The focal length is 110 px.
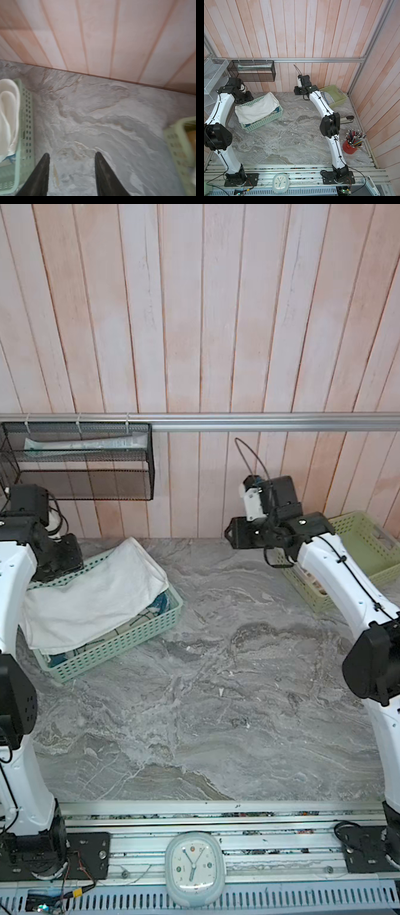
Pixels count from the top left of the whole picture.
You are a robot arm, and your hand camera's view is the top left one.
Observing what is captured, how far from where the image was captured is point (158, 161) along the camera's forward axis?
0.272 metres

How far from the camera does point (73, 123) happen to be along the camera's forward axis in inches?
12.00

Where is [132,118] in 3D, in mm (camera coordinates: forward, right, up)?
(305, 81, -47)

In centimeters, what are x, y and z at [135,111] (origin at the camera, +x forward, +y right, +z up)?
(31.0, 8.9, -3.2)

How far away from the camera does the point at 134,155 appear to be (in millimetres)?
277

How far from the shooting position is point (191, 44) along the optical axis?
0.749 ft

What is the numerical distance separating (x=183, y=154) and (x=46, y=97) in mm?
341

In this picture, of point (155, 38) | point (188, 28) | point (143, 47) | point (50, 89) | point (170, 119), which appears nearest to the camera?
point (188, 28)

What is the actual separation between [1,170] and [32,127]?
0.145 metres

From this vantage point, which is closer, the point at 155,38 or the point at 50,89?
the point at 155,38

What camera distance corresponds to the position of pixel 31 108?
0.311 m

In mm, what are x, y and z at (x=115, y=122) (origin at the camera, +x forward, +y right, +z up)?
(303, 41, -60)

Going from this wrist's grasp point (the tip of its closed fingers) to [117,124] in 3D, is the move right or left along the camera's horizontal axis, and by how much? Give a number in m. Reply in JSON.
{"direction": "right", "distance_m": 0.070}

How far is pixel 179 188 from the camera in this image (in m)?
0.257

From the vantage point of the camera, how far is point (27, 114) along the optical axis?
0.285m

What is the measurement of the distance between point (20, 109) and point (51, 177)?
9.62 inches

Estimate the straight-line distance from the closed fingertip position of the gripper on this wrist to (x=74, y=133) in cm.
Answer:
21.2

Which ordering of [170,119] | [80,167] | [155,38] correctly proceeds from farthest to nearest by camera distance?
1. [170,119]
2. [80,167]
3. [155,38]

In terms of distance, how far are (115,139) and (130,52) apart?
194 mm

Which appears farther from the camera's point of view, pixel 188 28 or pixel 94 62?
pixel 94 62

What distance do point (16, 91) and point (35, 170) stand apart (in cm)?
26.5

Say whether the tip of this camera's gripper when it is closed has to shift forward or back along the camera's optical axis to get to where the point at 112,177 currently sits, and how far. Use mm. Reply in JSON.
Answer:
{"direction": "back", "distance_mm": 22}

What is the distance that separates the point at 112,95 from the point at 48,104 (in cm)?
19.6

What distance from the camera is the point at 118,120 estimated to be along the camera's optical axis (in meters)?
0.304

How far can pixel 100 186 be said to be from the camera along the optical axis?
8.1cm

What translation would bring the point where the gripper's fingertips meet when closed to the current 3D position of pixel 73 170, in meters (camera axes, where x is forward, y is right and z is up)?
(0.174, -0.039, -0.118)

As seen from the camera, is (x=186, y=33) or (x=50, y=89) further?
(x=50, y=89)
